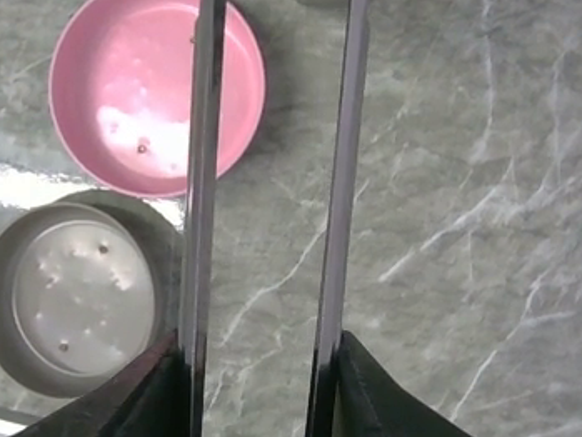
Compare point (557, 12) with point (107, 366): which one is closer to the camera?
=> point (557, 12)
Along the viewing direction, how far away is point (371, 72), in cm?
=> approximately 35.3 cm
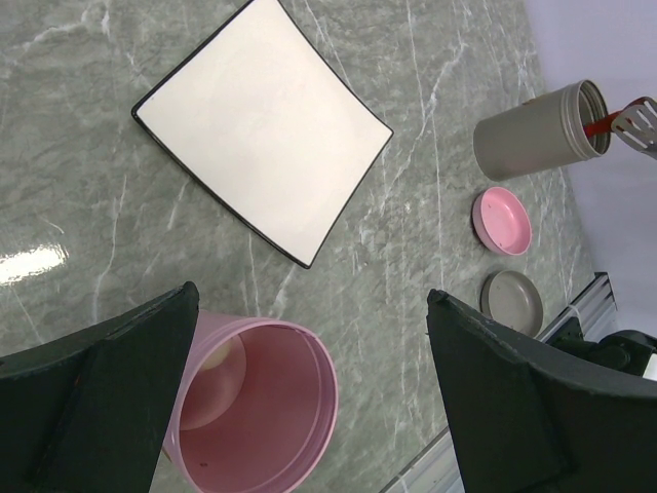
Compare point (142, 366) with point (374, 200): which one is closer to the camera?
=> point (142, 366)
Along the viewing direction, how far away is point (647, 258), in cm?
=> approximately 81.2 cm
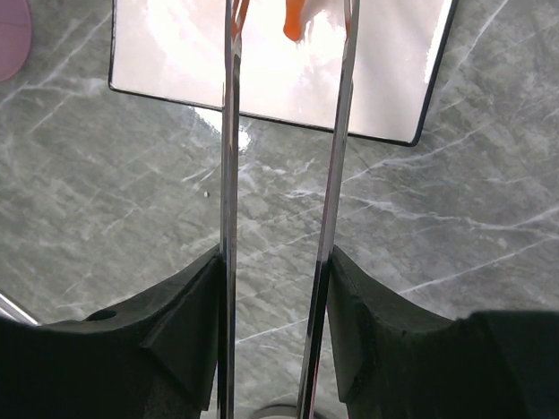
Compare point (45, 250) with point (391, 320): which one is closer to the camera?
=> point (391, 320)
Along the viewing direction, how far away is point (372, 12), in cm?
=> approximately 20.9 cm
